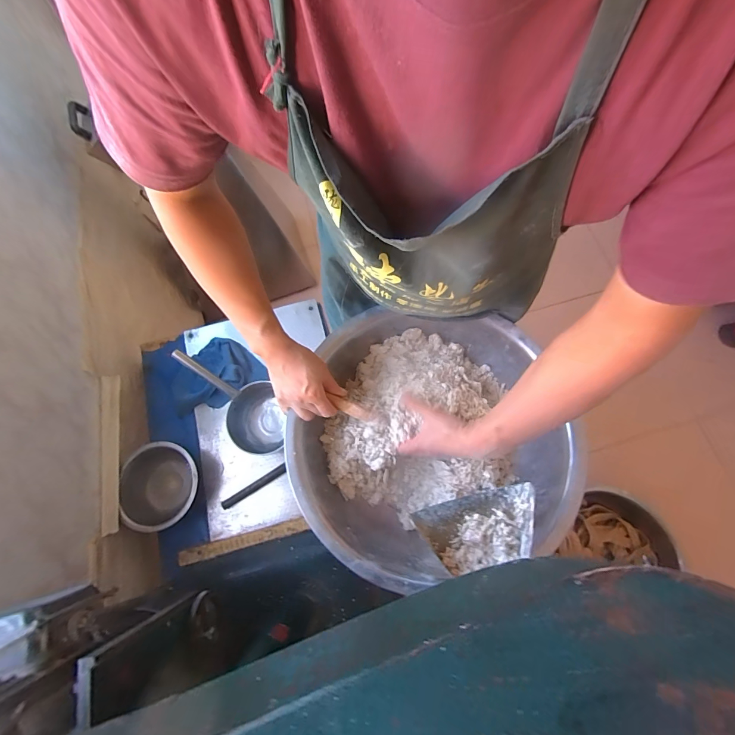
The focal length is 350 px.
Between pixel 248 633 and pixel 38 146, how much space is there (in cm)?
120.1

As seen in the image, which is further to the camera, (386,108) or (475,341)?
(475,341)

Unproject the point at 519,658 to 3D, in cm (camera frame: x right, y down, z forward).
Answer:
(8.1, 15.5, 18.8)

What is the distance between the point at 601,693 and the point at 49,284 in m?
1.060

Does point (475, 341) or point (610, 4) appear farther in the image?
point (475, 341)

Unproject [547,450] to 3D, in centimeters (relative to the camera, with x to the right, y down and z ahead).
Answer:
(29.5, 13.6, 58.1)

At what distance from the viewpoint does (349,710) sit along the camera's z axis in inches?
7.22

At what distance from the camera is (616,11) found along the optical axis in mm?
154

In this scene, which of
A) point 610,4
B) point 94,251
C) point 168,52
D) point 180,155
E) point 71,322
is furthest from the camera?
point 94,251

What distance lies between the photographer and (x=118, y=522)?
29.84 inches

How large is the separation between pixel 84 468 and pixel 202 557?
1.003 feet

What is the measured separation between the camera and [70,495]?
68.2 centimetres

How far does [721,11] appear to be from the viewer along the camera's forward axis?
14.8 cm

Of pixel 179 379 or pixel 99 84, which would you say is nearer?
pixel 99 84

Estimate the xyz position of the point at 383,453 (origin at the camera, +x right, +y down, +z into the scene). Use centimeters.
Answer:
(2.7, 14.0, 57.7)

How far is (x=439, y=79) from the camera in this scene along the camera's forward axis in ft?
0.611

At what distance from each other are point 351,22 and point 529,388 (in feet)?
1.205

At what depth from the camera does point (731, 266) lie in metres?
0.236

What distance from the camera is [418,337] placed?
2.160ft

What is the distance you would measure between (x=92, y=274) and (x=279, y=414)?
60.8cm

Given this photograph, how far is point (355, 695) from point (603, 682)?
0.129 m

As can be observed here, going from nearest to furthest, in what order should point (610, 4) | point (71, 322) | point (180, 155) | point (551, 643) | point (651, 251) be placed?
point (610, 4)
point (551, 643)
point (651, 251)
point (180, 155)
point (71, 322)

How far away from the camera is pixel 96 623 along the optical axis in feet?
1.350
